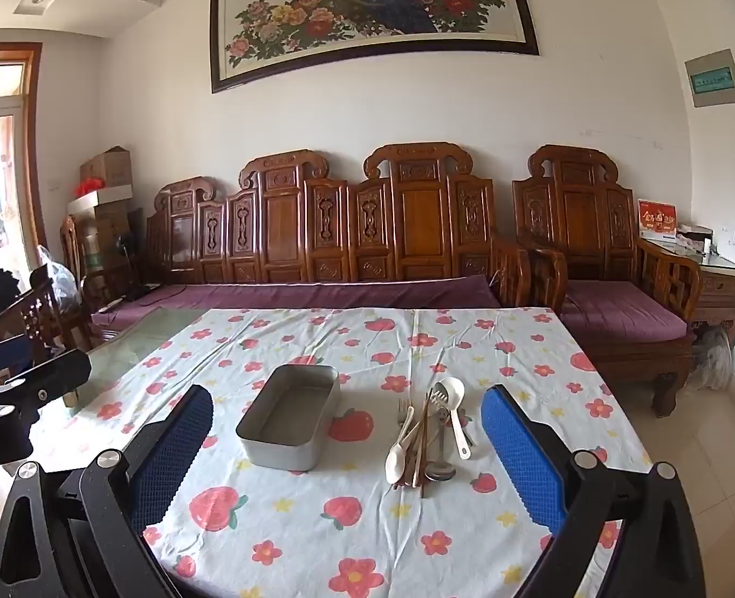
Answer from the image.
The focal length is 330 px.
**Question:** How far would I have to move to get from the empty grey metal tin @ [290, 416] to the flowered tablecloth @ [349, 543] in a straight line in meters?
**Answer:** About 0.27 m

**Question:** How far would I have to move to get from the spot at [499, 147] to the spot at [336, 296] in a straight line in meters?
**Answer:** About 1.06 m

**Question:** How far would I have to move to get from the spot at [537, 60] to the spot at [609, 158] in a straight line in meters?
**Answer:** About 0.61 m

**Question:** How far would I have to move to get from the spot at [91, 213] to the spot at [335, 111] in a straight line in meters?
**Answer:** About 1.62 m

**Question:** How far back from the lens is the empty grey metal tin @ [290, 416] in meters?
**Answer:** About 0.54 m

